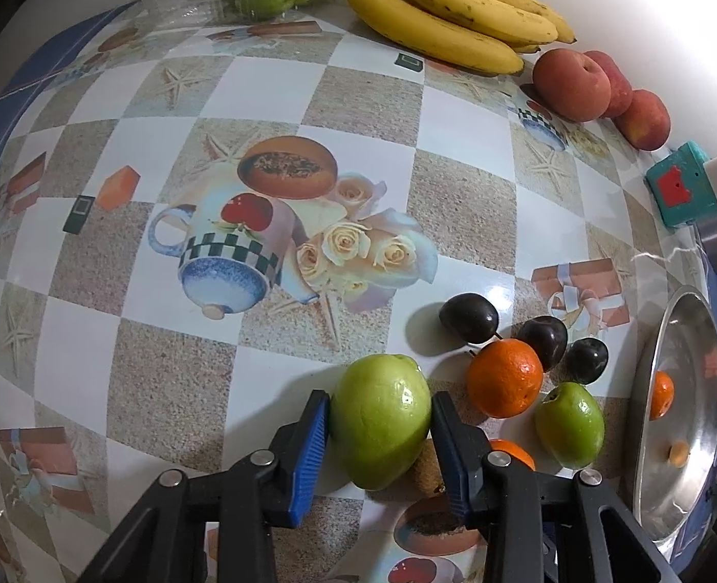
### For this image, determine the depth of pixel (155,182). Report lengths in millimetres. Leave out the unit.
138

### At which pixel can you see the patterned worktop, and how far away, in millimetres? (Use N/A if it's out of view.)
(176,380), 119 mm

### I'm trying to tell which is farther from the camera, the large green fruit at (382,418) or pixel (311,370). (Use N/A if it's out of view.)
pixel (311,370)

